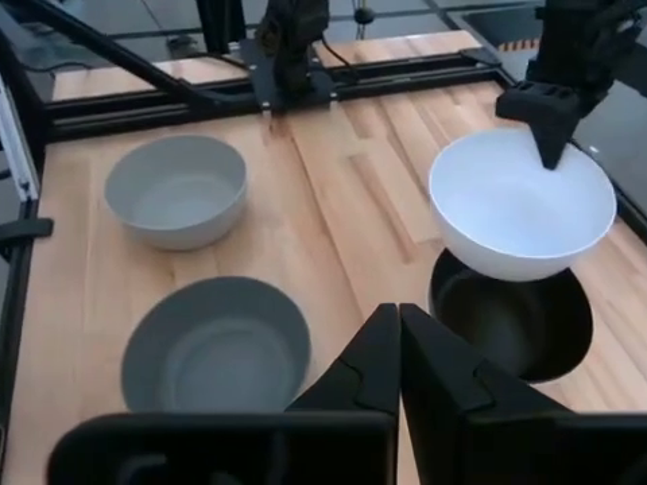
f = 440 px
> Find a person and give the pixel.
I'd need a view that shows the person, and this one doesn't.
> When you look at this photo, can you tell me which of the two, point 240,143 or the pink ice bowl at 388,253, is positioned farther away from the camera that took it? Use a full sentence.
I can't tell, because I don't see any pink ice bowl.
> How far back from the lens is point 588,329? Use a full sentence.
Point 588,329 has a depth from the camera of 38.6 cm.
> Find a white bowl. Give the pixel, then the depth in centimeters.
522,202, 40.9 cm
